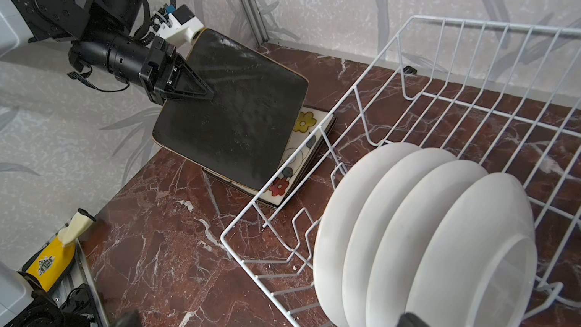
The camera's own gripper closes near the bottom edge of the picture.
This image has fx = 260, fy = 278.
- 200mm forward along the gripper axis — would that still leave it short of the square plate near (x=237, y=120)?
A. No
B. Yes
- B.
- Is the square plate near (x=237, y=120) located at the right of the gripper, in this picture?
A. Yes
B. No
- B.
